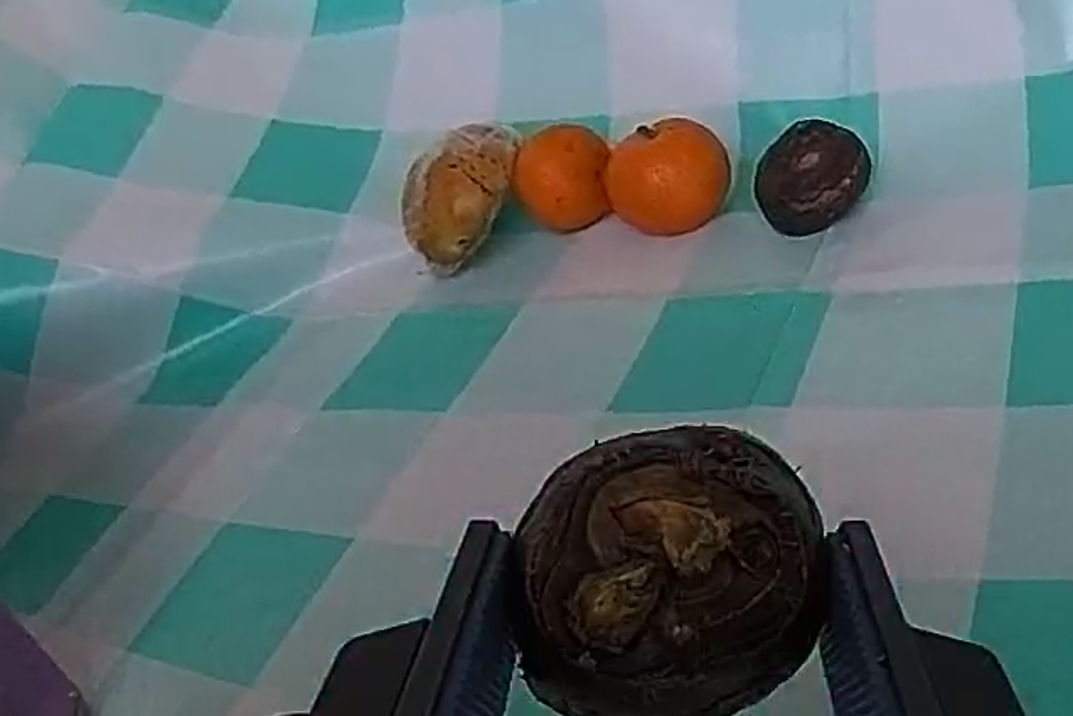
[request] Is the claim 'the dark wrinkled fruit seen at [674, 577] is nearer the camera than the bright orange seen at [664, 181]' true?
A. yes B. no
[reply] A. yes
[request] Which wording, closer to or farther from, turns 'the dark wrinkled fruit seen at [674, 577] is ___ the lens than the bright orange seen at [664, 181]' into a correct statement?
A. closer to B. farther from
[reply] A. closer to
